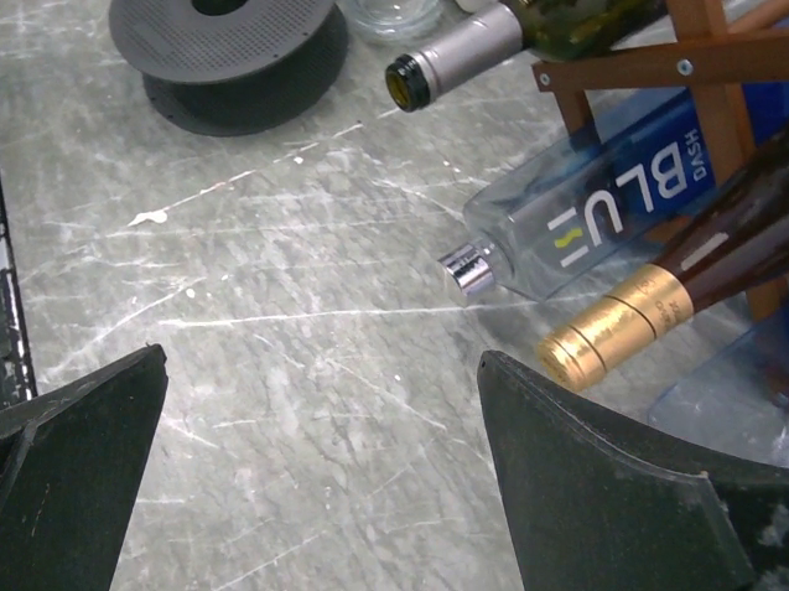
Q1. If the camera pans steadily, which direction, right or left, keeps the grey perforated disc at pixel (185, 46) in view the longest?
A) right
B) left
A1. B

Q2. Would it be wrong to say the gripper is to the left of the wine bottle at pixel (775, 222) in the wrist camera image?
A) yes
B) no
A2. B

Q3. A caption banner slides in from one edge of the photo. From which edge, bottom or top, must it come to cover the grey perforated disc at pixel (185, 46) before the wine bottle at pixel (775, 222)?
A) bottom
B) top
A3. B

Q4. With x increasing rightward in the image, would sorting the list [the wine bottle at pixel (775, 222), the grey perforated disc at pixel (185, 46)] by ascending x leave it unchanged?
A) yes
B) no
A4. B

